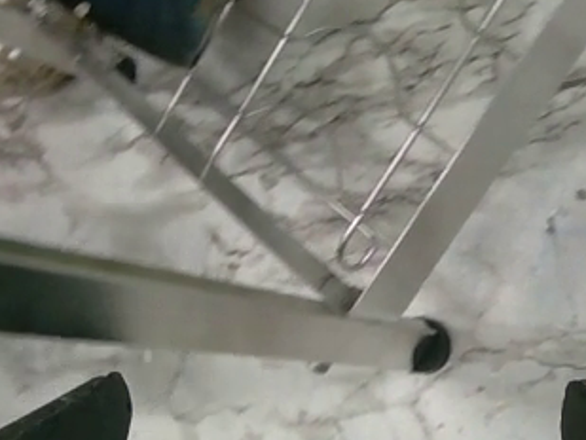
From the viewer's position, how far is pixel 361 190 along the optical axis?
1.118 ft

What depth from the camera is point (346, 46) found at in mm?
361

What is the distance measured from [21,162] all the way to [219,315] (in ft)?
1.179

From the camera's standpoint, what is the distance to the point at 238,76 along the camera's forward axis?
0.404 meters

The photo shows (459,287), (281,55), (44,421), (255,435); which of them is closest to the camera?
(44,421)

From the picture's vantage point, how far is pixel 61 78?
490 millimetres

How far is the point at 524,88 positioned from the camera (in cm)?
22.7

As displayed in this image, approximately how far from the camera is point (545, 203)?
0.284 metres

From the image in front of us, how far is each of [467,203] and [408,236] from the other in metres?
0.024

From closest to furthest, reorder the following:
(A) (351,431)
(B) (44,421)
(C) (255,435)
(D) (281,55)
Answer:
(B) (44,421) < (A) (351,431) < (C) (255,435) < (D) (281,55)

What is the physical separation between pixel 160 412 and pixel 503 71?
24.6 cm

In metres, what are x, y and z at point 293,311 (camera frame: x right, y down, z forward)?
(0.000, 0.028, 0.228)

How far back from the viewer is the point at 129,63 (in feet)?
1.500

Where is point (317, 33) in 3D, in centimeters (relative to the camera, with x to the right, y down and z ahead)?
(1.3, -9.0, 37.5)

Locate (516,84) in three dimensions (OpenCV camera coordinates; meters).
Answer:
(0.068, -0.041, 0.224)

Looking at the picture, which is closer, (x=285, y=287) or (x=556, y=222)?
(x=556, y=222)

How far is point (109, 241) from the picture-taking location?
44.9 cm

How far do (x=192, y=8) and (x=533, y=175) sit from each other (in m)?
0.154

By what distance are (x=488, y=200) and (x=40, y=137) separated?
1.070 feet

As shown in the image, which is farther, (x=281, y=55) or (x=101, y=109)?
(x=101, y=109)

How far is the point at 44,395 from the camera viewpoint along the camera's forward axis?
0.466 metres

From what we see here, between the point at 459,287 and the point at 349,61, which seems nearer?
the point at 459,287
